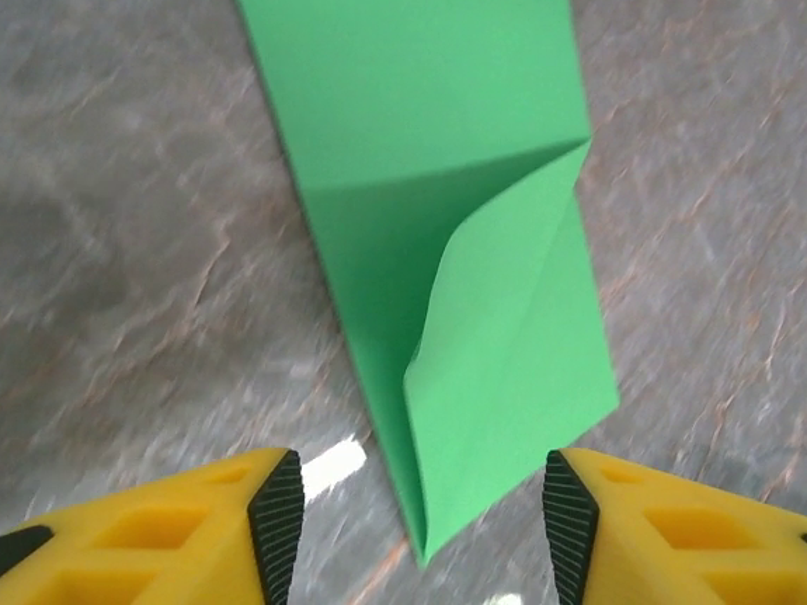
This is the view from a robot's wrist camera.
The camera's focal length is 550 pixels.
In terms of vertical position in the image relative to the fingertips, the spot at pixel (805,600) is further down.
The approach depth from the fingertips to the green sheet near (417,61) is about 9.0 centimeters.
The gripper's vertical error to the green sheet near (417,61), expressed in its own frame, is 5.8 centimeters up.
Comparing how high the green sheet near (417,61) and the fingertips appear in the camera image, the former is higher.
